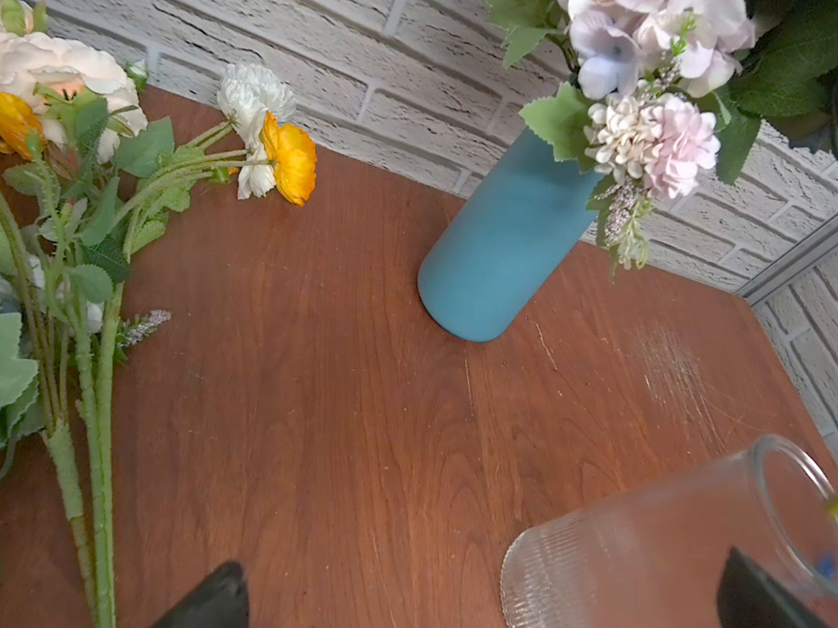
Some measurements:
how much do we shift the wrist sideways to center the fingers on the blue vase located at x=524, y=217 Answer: right by 3.1 cm
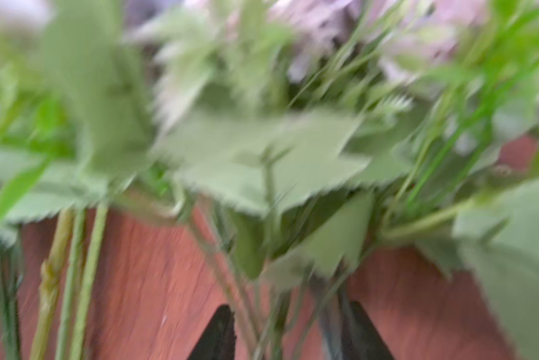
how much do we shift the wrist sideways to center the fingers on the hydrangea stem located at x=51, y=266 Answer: left by 12.7 cm
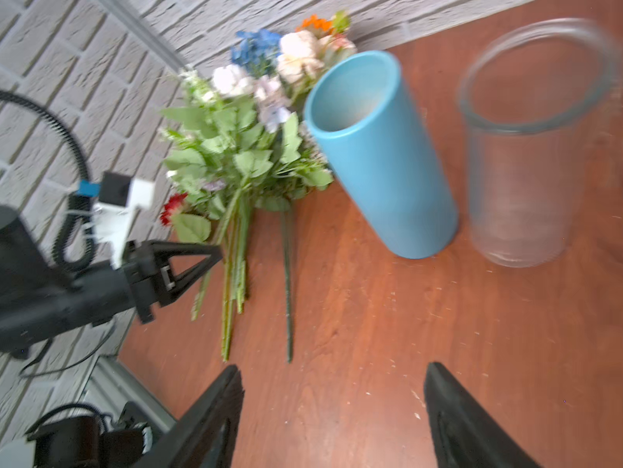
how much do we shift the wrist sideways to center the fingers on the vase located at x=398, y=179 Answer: right by 5.4 cm
